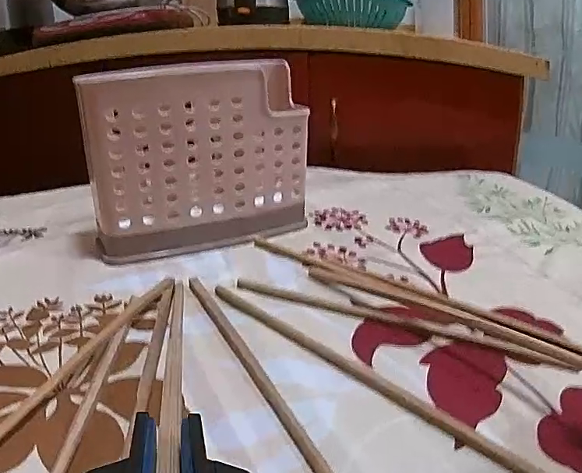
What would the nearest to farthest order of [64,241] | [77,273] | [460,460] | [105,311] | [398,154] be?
[460,460] → [105,311] → [77,273] → [64,241] → [398,154]

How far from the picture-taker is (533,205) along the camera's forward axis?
0.558 metres

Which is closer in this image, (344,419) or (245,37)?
(344,419)

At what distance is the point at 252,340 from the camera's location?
0.277 metres

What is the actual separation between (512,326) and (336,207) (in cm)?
23.5

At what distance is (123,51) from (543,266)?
709 mm

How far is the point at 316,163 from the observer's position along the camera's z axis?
2.701ft

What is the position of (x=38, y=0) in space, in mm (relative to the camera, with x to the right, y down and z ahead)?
(-566, -610, 964)

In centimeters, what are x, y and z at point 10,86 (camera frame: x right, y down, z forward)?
(-52.4, -31.9, 79.8)

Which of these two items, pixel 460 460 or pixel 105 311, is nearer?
pixel 460 460

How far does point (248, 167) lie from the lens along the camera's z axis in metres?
0.382

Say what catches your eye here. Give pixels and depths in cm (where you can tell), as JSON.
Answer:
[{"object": "glass sliding door", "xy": [581, 2]}, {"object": "pink perforated utensil holder", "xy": [191, 167], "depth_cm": 35.6}, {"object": "wooden counter", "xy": [324, 38], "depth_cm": 72.7}]

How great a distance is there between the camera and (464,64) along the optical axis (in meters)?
0.719

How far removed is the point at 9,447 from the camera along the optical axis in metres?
0.180

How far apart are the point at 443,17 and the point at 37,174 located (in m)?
0.971

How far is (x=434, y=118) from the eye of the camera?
0.778m

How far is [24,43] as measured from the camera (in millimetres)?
946

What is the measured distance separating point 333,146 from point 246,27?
0.241 m
